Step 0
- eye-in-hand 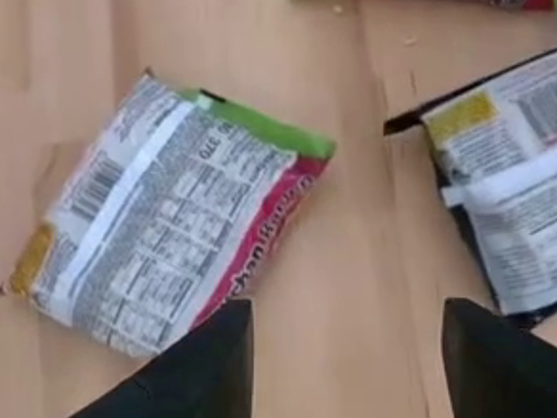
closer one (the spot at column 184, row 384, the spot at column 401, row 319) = The spot at column 184, row 384
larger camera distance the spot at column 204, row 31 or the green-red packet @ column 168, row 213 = The spot at column 204, row 31
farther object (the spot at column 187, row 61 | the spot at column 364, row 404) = The spot at column 187, row 61
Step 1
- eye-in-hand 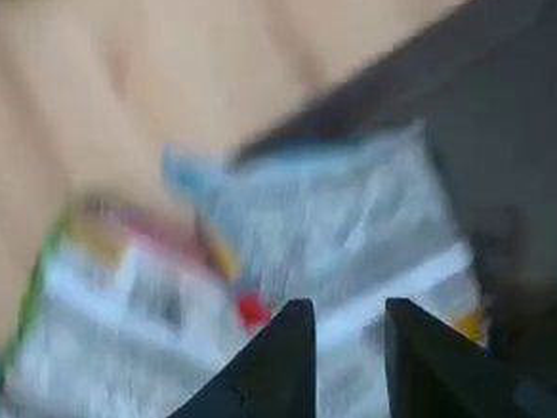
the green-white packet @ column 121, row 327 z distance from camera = 27.5 centimetres
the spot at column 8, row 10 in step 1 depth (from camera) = 32.2 centimetres
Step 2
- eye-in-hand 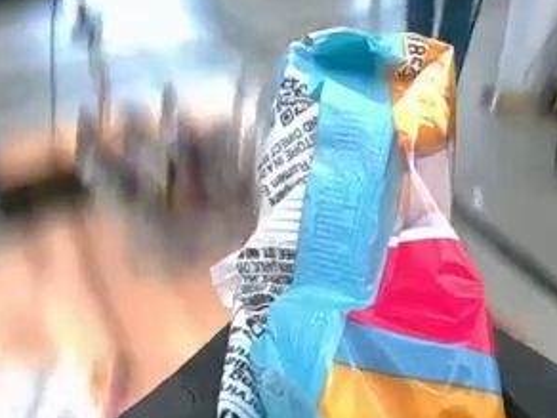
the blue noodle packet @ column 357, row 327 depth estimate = 7.1 centimetres
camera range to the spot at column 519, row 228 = 198.1 centimetres
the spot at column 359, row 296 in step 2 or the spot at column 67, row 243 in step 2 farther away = The spot at column 67, row 243 in step 2
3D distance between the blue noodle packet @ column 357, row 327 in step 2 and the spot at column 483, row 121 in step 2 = 262.9 centimetres
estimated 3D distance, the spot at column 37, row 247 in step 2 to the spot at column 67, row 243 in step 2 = 3.0 centimetres
